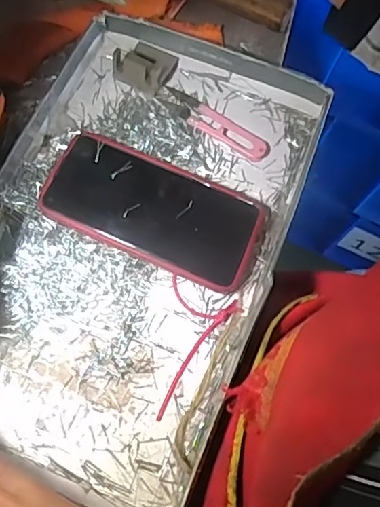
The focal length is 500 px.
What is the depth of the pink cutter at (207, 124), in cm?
42.3
